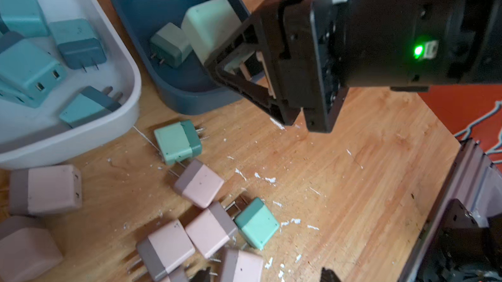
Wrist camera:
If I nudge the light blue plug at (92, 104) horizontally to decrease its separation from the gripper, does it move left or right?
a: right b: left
a
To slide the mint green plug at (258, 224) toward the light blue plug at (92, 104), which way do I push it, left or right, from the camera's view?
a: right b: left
b
